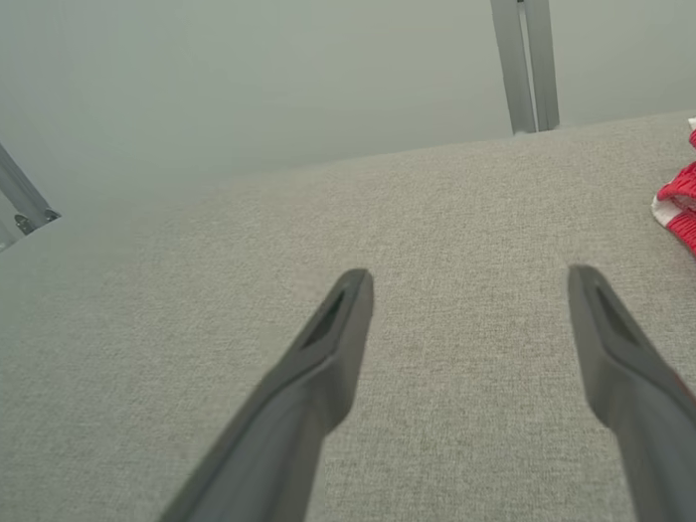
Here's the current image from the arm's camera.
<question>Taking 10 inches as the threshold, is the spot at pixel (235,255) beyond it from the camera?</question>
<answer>Yes</answer>
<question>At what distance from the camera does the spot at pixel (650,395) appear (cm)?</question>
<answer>Roughly 6.8 centimetres</answer>
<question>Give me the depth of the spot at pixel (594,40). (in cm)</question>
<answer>Roughly 61.1 centimetres</answer>
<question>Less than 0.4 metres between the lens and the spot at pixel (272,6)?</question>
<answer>No</answer>
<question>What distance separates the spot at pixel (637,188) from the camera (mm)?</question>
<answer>Roughly 296 millimetres</answer>
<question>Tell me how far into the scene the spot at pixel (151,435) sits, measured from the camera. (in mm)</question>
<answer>Roughly 286 millimetres</answer>
